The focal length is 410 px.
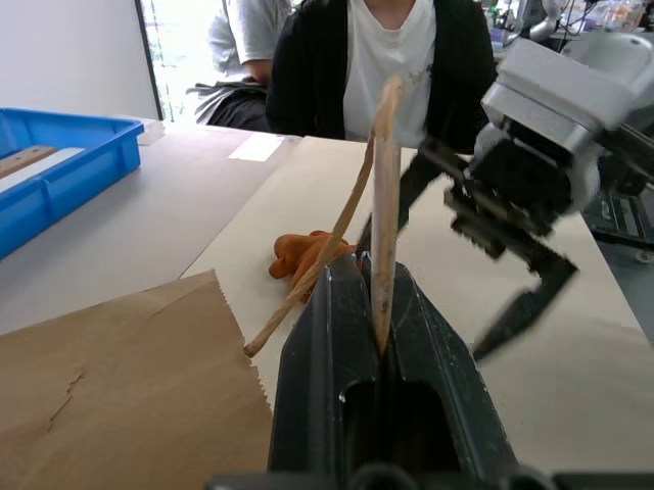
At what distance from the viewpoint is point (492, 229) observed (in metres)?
0.206

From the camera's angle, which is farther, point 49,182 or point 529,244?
point 49,182

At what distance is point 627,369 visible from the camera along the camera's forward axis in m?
0.294

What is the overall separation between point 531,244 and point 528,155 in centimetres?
4.9

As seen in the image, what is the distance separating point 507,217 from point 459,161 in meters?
0.037

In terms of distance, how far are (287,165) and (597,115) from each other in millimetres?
502

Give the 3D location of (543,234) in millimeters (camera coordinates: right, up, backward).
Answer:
(105, 6, -193)

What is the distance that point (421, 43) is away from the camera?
856 mm

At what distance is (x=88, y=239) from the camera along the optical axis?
0.443m

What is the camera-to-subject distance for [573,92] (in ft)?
0.459

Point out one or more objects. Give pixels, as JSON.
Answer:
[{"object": "tan cord handle", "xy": [385, 195]}]

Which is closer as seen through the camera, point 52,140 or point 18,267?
point 18,267

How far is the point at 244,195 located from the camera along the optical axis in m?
0.529

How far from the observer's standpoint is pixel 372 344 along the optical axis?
6.3 centimetres

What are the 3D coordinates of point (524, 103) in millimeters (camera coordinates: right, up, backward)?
(74, 54, -150)

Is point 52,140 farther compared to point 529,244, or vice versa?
point 52,140

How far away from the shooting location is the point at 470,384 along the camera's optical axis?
60 mm

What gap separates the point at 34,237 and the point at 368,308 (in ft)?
1.599
